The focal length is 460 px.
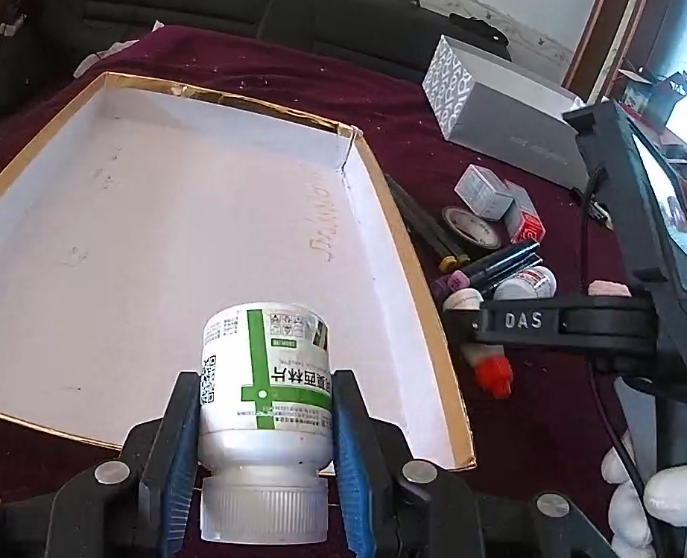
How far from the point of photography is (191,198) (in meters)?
0.294

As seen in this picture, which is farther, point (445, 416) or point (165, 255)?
point (165, 255)

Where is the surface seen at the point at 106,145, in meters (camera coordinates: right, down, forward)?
(-0.176, -0.103, 0.303)

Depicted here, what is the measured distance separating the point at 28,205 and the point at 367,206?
23.2 cm

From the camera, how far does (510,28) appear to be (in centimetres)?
170.6

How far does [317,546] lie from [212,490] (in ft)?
0.280

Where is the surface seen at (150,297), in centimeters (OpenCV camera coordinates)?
(-9.7, 1.0, 21.8)

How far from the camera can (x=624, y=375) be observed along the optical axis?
154 millimetres

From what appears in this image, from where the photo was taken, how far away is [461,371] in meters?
0.265

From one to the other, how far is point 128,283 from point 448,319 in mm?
185

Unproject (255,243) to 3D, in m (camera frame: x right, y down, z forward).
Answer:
(-0.055, -0.022, 0.283)

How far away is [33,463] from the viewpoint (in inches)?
5.18

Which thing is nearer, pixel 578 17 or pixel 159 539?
pixel 159 539

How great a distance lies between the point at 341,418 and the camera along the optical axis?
0.331ft

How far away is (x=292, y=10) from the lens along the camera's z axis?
1365mm

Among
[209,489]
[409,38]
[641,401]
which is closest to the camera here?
[209,489]

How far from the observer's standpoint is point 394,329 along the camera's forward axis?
26.4 cm

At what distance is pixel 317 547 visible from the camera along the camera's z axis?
0.156 metres

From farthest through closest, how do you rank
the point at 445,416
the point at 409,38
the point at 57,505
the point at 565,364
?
the point at 409,38
the point at 565,364
the point at 445,416
the point at 57,505

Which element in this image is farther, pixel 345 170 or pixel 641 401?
pixel 345 170

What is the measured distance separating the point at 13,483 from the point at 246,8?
5.135 feet

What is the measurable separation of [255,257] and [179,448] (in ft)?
0.646
